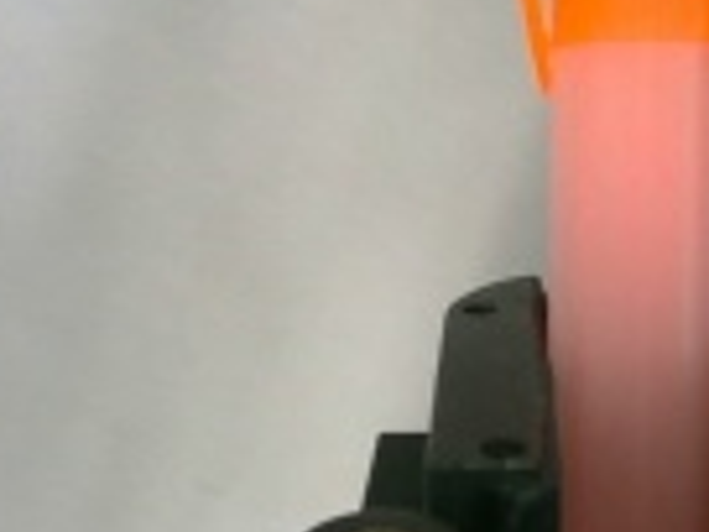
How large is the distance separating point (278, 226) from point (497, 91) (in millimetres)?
44

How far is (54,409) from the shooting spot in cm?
17.1

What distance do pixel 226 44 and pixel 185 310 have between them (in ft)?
0.145

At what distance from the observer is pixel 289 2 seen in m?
0.191

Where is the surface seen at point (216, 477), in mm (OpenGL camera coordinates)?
(-20, -31, -172)

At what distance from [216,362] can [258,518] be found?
0.024 metres

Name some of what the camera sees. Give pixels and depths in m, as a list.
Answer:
- highlighter [638,185]: 0.082 m

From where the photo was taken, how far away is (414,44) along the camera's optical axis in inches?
7.59

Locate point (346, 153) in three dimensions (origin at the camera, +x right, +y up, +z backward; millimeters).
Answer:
(-1, 18, -187)

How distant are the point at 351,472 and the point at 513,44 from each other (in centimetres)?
7.8

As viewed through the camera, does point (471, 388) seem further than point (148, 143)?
No

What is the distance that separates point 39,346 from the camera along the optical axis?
0.567 ft

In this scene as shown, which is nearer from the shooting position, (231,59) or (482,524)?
(482,524)

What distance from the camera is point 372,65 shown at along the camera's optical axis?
19.1 centimetres

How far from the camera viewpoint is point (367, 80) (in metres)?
0.190

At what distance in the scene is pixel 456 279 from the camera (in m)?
0.184

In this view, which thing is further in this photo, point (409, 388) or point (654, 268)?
point (409, 388)

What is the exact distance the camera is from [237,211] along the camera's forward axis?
7.16 inches
